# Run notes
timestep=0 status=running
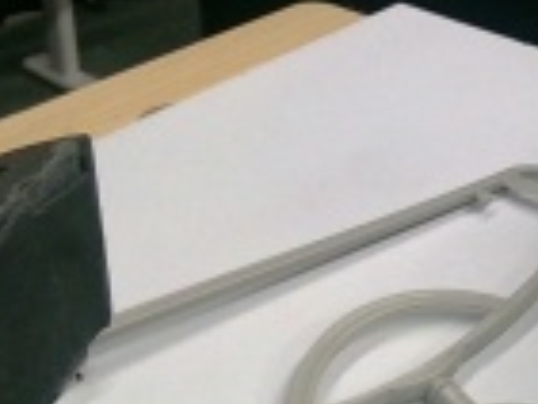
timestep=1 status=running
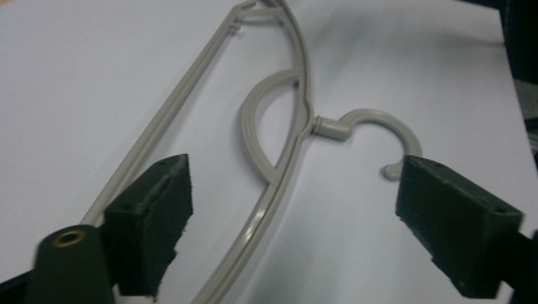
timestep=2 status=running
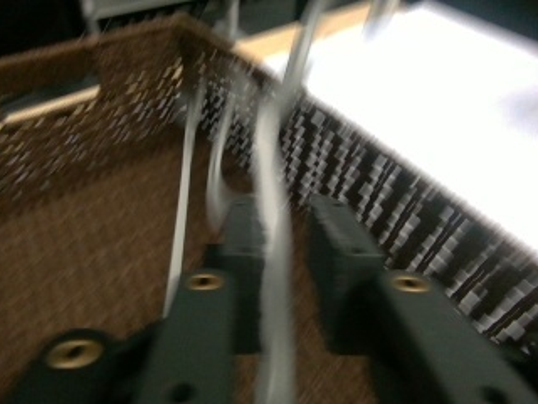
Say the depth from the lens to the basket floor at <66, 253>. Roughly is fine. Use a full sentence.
The camera is separated from the basket floor at <66, 253> by 29 cm.
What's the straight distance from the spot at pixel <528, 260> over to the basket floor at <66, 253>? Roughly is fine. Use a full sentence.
The distance from the spot at pixel <528, 260> to the basket floor at <66, 253> is 31 cm.
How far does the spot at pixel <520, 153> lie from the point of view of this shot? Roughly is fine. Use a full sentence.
The camera is separated from the spot at pixel <520, 153> by 46 cm.
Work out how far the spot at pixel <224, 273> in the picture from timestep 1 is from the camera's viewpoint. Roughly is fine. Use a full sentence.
From the lens, the spot at pixel <224, 273> in the picture from timestep 1 is about 15 cm away.
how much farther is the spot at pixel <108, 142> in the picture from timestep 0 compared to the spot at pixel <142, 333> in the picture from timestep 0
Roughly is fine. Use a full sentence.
The spot at pixel <108, 142> in the picture from timestep 0 is farther from the camera than the spot at pixel <142, 333> in the picture from timestep 0 by 14 cm.
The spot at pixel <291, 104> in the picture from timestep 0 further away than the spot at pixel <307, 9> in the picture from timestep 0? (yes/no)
No.
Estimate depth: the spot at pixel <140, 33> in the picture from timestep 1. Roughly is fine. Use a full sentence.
Seen from the camera, the spot at pixel <140, 33> in the picture from timestep 1 lies at a depth of 28 cm.
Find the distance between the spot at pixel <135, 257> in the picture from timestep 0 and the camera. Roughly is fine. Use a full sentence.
The scene depth at the spot at pixel <135, 257> in the picture from timestep 0 is 44 cm.
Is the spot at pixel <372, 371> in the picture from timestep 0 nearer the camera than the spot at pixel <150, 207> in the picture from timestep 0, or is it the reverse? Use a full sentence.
Of the spot at pixel <372, 371> in the picture from timestep 0 and the spot at pixel <150, 207> in the picture from timestep 0, the one in front from the camera's view is the spot at pixel <372, 371> in the picture from timestep 0.
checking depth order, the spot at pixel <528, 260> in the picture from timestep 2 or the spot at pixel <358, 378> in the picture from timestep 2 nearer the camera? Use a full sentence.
Between the spot at pixel <528, 260> in the picture from timestep 2 and the spot at pixel <358, 378> in the picture from timestep 2, the one more in the foreground is the spot at pixel <528, 260> in the picture from timestep 2.
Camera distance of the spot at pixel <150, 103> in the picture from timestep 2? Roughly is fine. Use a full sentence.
The range from the camera to the spot at pixel <150, 103> in the picture from timestep 2 is 36 cm.
